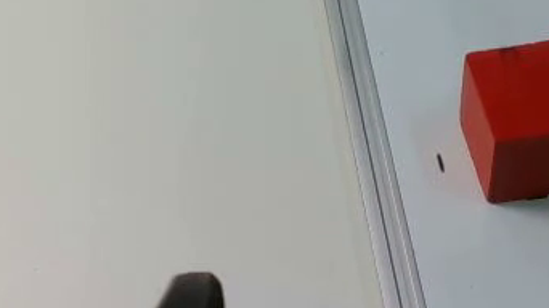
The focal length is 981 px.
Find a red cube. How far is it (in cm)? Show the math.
Position in the image: (536, 119)
Edges: (525, 44), (548, 194)
Size in pixels = √((548 − 525)² + (194 − 44)²) = 152 px
Actual size ≈ 6.8 cm
Distance = focal length × actual size / size in pixels = 981 × 6.8 / 152 = 43.9 cm
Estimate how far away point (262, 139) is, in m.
0.48
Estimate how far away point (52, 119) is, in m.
0.50
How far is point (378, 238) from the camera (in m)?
0.44
